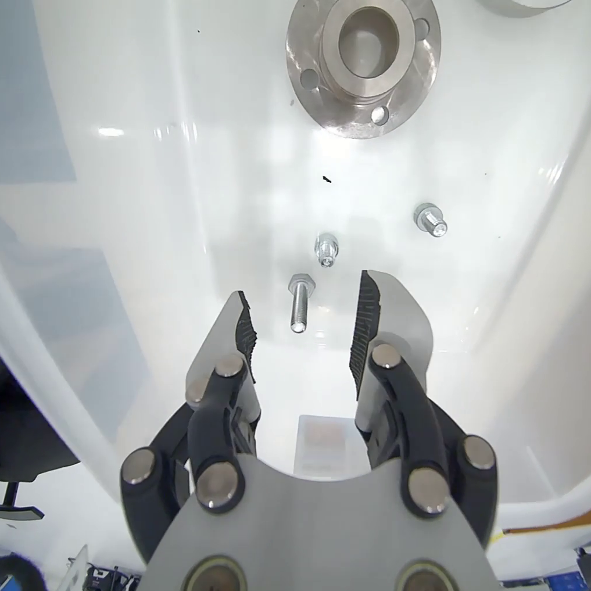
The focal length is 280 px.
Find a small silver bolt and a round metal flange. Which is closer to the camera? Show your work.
Small silver bolt: at (429, 218), depth: about 12.7 cm
Round metal flange: at (362, 63), depth: about 9.0 cm
Compare the depths: 9.0 < 12.7
Answer: round metal flange
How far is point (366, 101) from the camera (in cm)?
9.6
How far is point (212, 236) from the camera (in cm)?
14.7
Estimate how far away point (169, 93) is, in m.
0.110
